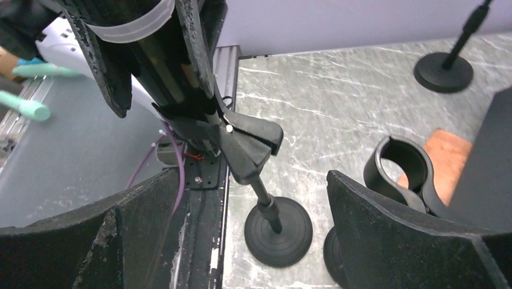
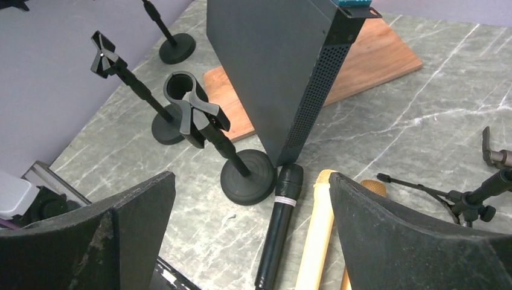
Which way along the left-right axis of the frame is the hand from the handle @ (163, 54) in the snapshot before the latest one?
Right
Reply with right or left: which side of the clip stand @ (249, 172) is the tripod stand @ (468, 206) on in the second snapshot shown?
Right
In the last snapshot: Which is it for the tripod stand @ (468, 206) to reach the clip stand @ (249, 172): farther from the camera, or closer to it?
Farther
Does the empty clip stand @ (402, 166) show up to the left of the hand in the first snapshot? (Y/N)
N
